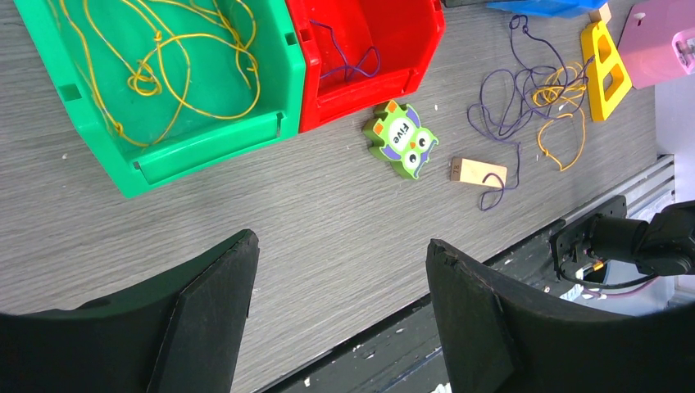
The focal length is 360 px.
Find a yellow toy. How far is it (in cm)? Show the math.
Location: (606, 65)
Endpoints: (600, 21), (613, 111)
Size in pixels = sqrt((613 - 600)**2 + (111 - 21)**2) = 91 px
Real size ~ 12.7 cm
Distance = focal length * real size / size in pixels = 360 * 12.7 / 91 = 50.2 cm
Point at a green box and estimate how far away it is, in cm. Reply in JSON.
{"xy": [203, 141], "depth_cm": 21.8}
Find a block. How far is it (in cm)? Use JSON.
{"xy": [469, 171], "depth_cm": 37.8}
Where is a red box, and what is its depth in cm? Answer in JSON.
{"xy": [397, 24], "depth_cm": 29.1}
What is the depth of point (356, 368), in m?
0.34
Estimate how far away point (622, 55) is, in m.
0.53
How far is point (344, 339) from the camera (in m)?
0.33
